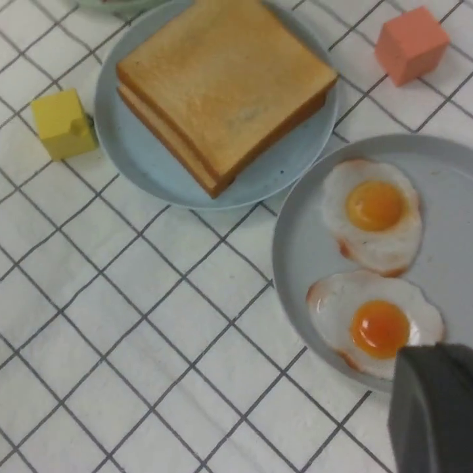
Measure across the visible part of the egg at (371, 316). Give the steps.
Physical size ≈ 7.1 cm
Opposite edges: (331, 347), (412, 285)
Size in pixels = √((412 - 331)² + (347 - 285)²) = 102 px
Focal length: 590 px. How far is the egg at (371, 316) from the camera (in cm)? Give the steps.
Distance = focal length · physical size / size in pixels = 590 · 7.1 / 102 = 41.1 cm
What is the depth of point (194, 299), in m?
0.43
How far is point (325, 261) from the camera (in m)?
0.42
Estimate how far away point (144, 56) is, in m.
0.44
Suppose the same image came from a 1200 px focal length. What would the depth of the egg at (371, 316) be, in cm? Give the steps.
Distance = focal length · physical size / size in pixels = 1200 · 7.1 / 102 = 83.5 cm
